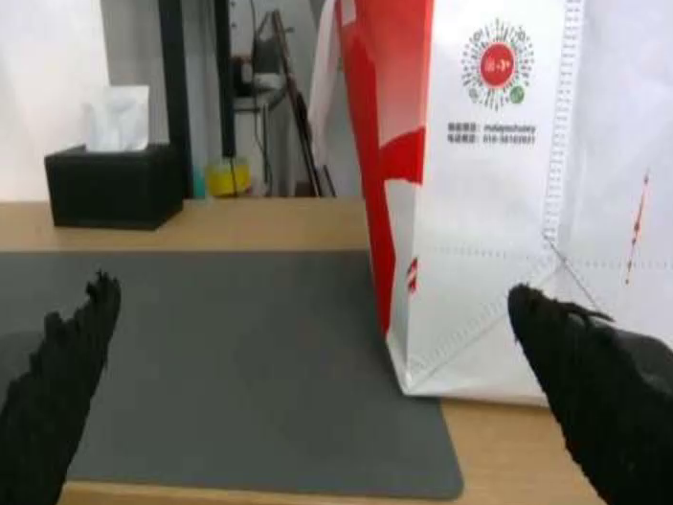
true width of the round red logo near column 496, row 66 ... 2cm
